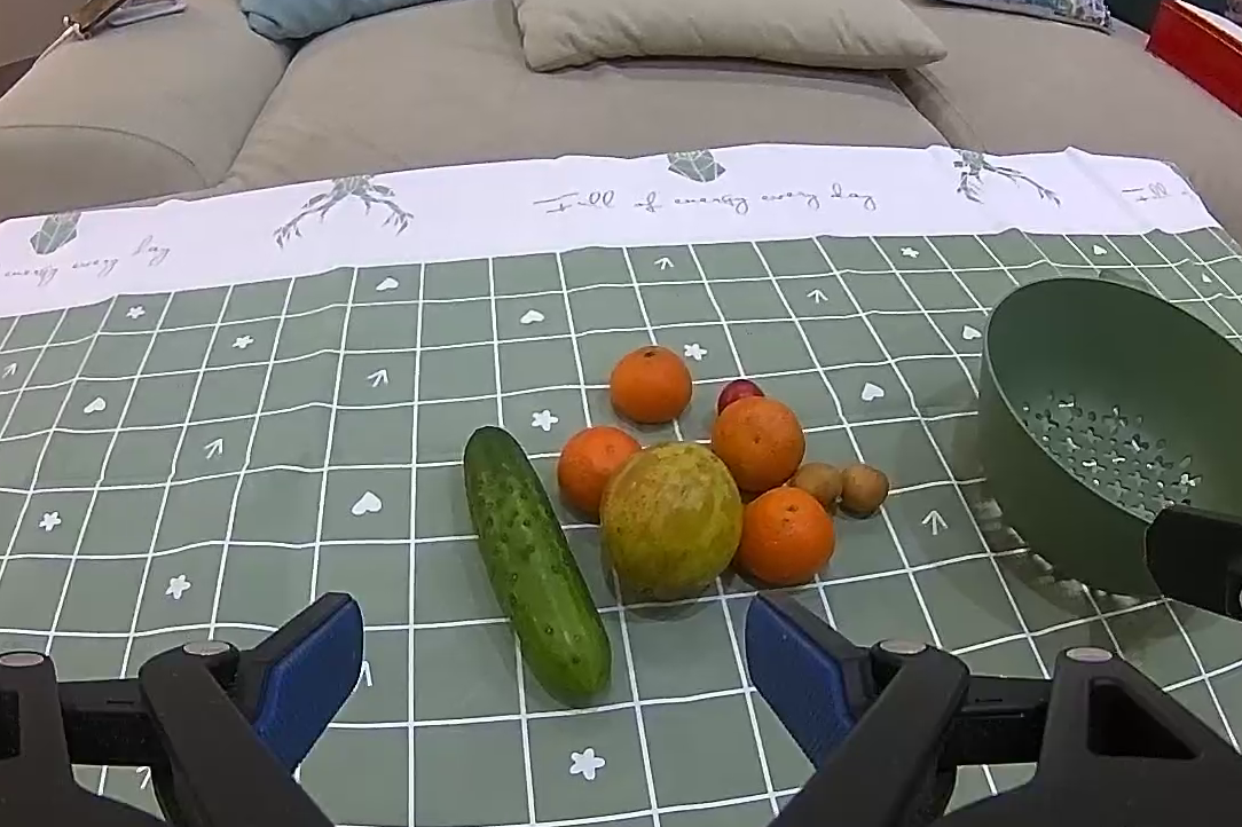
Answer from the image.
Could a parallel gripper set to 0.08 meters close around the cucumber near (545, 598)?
yes
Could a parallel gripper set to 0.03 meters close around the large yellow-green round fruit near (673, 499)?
no
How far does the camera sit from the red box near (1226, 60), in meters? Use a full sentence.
The range from the camera to the red box near (1226, 60) is 0.847 meters.
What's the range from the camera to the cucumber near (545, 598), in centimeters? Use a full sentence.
The cucumber near (545, 598) has a depth from the camera of 34.7 centimeters.
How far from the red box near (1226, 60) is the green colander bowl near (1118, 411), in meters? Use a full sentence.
From the green colander bowl near (1118, 411) to the red box near (1226, 60) it is 0.868 meters.
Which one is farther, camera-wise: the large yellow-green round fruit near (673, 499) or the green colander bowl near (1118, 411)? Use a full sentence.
Comparing the large yellow-green round fruit near (673, 499) with the green colander bowl near (1118, 411), the object at greater depth is the green colander bowl.
